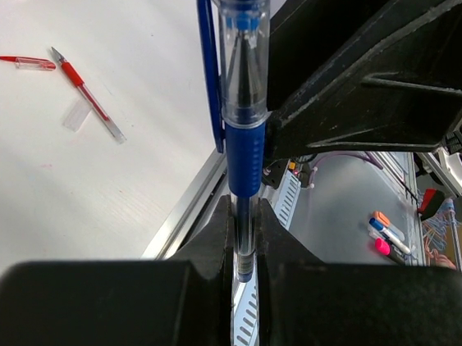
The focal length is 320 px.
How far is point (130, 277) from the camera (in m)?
0.03
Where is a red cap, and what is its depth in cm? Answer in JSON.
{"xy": [381, 247], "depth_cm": 66.7}
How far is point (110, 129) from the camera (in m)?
0.38
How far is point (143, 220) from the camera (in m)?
0.36
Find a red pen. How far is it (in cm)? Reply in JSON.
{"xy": [66, 67], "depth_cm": 36.8}
